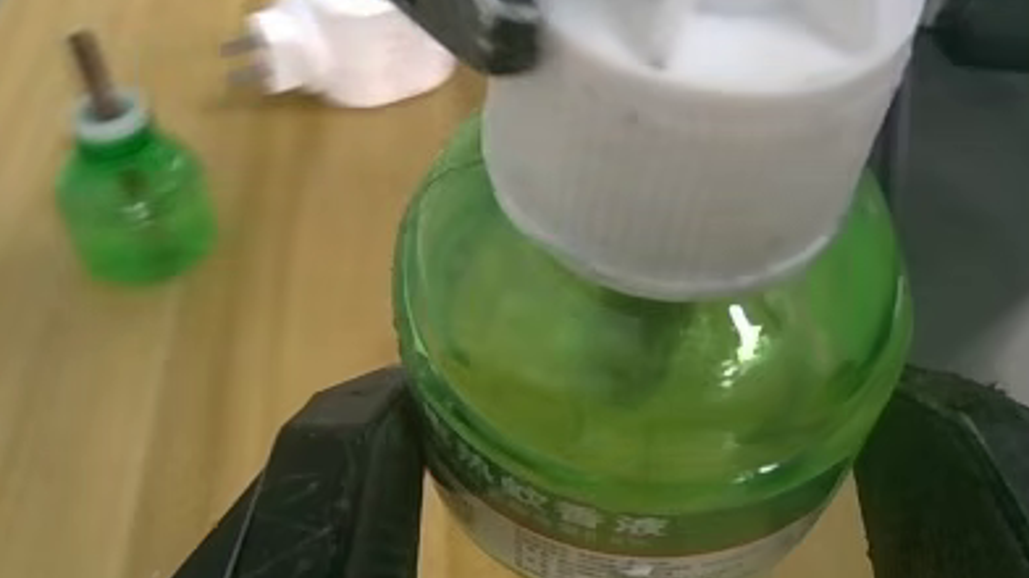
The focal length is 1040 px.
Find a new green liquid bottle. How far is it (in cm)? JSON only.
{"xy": [639, 450], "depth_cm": 7.2}
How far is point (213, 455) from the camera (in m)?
0.27
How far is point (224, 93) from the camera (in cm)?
36.9
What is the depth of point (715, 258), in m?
0.06
